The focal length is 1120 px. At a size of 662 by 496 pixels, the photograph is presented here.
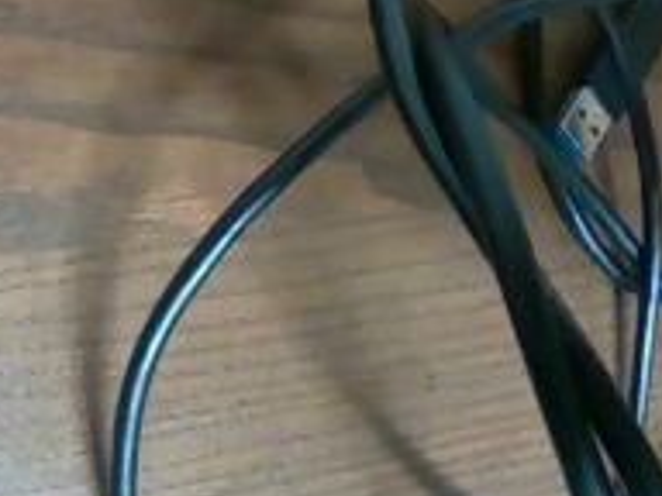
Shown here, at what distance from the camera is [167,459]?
0.683ft

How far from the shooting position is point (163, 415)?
0.208 m

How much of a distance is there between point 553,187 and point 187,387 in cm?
9.7

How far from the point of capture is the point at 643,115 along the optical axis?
26.8 centimetres

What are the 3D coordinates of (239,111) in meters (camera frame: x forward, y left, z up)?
(0.211, 0.018, 0.026)

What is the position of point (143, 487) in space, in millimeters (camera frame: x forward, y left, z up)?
(206, 35, -44)

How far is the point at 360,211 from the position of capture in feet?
0.751

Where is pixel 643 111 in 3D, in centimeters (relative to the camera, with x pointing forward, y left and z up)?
(26.8, -7.3, 3.2)

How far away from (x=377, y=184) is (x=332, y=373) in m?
0.040

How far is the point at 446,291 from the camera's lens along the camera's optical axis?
243 mm

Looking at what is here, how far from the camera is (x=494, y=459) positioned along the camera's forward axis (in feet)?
0.832

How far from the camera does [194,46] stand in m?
0.205

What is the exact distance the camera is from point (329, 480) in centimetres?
22.9

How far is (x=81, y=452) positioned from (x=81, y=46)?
2.84 inches

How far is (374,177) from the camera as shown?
230 millimetres

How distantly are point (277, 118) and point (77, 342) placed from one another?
0.189ft
